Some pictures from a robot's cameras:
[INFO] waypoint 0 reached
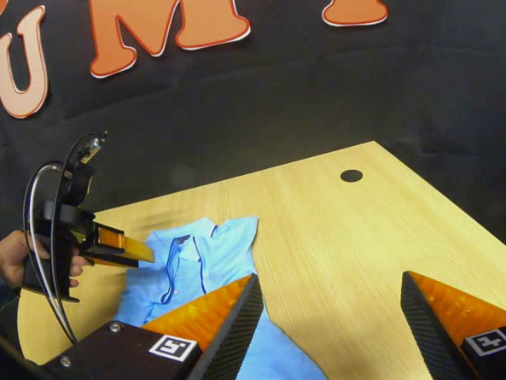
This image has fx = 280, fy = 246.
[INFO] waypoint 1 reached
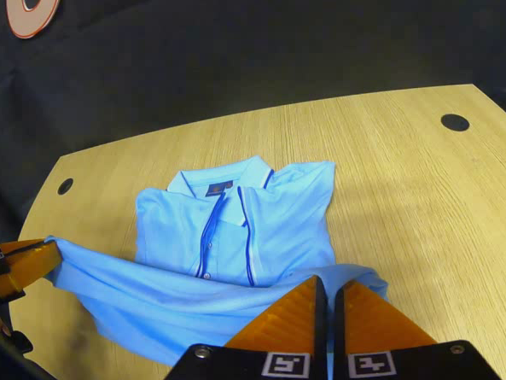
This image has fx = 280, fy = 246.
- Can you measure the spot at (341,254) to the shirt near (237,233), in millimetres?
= 120
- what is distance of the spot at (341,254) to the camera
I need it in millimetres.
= 269
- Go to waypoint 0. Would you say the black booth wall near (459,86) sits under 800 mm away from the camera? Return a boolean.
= true
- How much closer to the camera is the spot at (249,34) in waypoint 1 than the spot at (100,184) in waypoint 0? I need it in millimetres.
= 293
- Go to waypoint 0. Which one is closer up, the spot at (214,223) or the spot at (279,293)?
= spot at (279,293)
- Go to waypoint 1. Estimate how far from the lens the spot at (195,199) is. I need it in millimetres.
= 372
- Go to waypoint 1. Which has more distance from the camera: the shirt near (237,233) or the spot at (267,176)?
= spot at (267,176)
